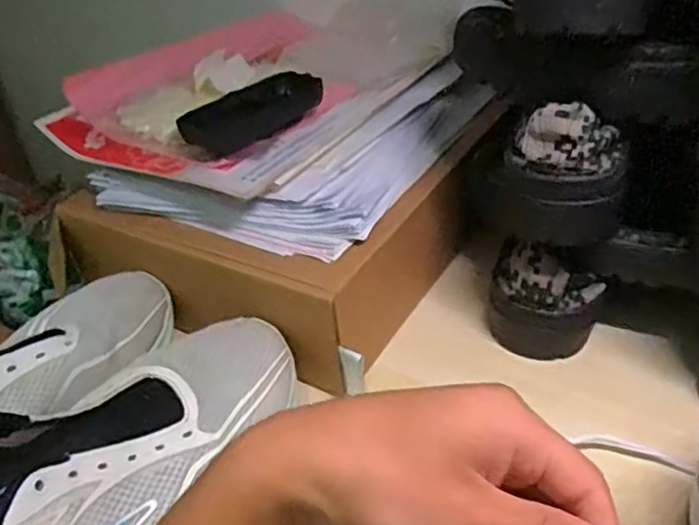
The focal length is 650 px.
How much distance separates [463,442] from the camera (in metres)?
0.23

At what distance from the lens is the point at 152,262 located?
482mm

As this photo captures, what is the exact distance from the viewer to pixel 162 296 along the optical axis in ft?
1.48

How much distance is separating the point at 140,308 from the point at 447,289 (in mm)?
229

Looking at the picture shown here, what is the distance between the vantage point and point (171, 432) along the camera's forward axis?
346mm

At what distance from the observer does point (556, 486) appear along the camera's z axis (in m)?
0.23

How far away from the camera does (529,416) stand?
9.36 inches

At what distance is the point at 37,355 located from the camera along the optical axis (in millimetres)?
377

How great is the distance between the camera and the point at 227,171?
0.45 meters

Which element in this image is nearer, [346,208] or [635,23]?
[635,23]

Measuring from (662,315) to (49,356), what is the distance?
376 mm

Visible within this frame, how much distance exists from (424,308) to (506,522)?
0.28m

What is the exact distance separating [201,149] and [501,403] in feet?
1.04

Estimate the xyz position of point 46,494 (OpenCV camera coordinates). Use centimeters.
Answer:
(-13.4, 10.3, 28.6)

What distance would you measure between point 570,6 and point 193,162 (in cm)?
26.9

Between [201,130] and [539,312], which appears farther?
[201,130]

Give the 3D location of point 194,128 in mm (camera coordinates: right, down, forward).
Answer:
(-113, -98, 473)

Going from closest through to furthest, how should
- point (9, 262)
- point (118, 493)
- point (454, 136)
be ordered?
point (118, 493), point (454, 136), point (9, 262)

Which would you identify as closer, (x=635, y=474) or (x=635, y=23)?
(x=635, y=23)

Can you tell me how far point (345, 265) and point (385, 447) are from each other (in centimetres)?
19.1

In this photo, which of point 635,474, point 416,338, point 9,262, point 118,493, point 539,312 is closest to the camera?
point 118,493

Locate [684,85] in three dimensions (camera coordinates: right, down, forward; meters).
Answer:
(0.169, -0.089, 0.335)

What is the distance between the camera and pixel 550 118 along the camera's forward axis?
13.88 inches
